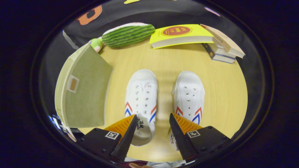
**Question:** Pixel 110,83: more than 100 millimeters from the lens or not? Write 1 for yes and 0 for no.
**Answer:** 1

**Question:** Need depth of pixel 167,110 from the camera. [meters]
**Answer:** 0.195 meters

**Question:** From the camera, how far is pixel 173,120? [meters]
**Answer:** 0.119 meters

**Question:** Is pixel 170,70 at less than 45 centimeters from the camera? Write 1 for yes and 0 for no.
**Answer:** 1

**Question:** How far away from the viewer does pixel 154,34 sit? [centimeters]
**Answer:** 28.5 centimeters

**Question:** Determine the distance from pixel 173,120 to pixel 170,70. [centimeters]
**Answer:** 17.9 centimeters

